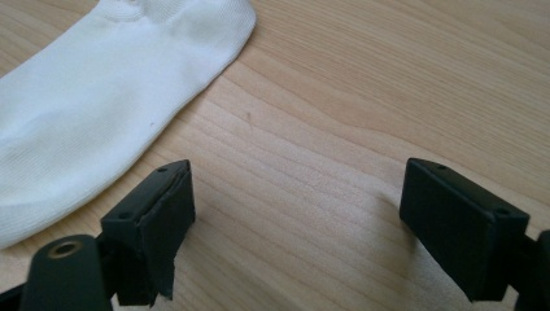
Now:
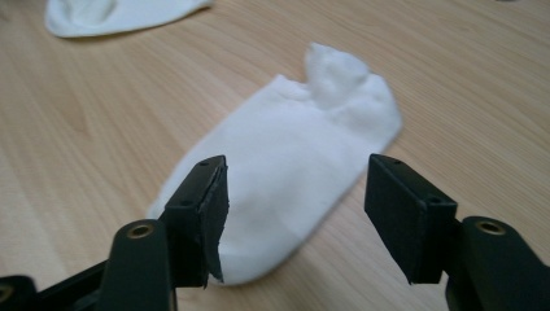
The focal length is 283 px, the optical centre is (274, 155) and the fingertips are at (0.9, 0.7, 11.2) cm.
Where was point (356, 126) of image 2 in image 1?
[197, 33]
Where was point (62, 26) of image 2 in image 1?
out of view
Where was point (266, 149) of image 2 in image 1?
[85, 80]
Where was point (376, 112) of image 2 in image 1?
[218, 9]
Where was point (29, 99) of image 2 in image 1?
out of view
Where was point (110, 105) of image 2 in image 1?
out of view
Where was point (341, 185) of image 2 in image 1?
[178, 101]
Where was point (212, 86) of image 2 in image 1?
[23, 25]
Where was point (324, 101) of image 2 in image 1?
[158, 13]
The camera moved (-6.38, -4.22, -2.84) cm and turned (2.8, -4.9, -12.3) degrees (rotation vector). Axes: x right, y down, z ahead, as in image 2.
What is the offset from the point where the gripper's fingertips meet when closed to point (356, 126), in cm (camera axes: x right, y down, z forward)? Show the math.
In image 1: (197, 33)
Lens distortion: small
Corrected for the turn = (197, 33) rotated by (-2.8, 4.9, 12.3) degrees = (249, 40)
Disparity in x = 249 − 356 = -107 px
Pixels from centre = 249 − 274 = -25 px
Depth = (focal length × move right − pixels from centre × move ahead) / disparity = (283 × (-6.38) − (-25) × (-2.84)) / (-107) = (-1805.54 − 71) / (-107) = -1876.54 / (-107) = 17.5 cm
Right of the camera = (x − centre x) × depth / focal length = (356 − 274) × 17.5 / 283 = 5.1 cm
Down from the camera = (y − centre y) × depth / focal length = (126 − 155) × 17.5 / 283 = -1.8 cm
From the fingertips = (right, down, depth) − fingertips = (5.1, -1.8, 17.5) − (0.9, 0.7, 11.2) = (4.2, -2.5, 6.3) cm
Would closing now pinch that exact spot? no
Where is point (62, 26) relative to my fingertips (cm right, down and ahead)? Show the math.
In image 1: out of view, so can't triangulate
Depth ≈ 22.2 cm
Right of the camera ≈ -16.8 cm
Down from the camera ≈ -10.2 cm
From the fingertips = (right, down, depth) − fingertips = (-16.8, -10.2, 22.2) − (0.9, 0.7, 11.2) = (-17.7, -10.9, 11.0) cm
Would closing now pinch that exact spot? no
